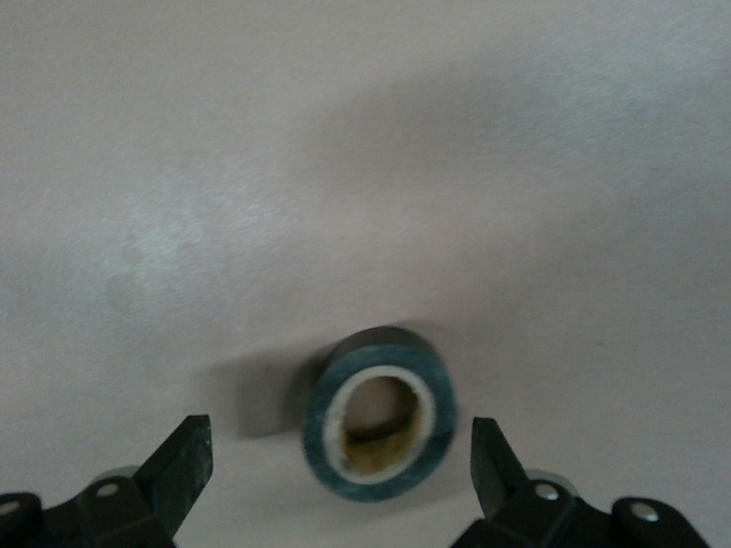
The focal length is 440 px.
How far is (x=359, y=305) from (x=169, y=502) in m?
0.079

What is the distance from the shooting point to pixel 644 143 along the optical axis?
13.4 centimetres

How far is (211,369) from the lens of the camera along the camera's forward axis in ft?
0.510

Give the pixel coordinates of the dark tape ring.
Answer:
[378, 427]

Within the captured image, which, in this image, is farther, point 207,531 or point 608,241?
point 207,531

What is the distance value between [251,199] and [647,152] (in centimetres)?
12.4

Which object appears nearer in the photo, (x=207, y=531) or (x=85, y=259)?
(x=85, y=259)

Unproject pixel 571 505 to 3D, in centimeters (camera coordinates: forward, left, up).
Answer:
(10.0, -4.6, -5.2)

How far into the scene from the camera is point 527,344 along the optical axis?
0.149 m

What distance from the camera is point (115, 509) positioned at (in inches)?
3.83

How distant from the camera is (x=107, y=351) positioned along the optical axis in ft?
0.511

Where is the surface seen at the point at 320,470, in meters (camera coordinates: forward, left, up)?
(0.142, 0.016, -0.062)

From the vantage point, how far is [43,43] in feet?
0.445

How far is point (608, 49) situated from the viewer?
0.130 metres

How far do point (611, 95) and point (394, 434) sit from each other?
13.0 cm

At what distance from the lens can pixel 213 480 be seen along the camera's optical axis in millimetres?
165

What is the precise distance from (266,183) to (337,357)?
0.197 ft
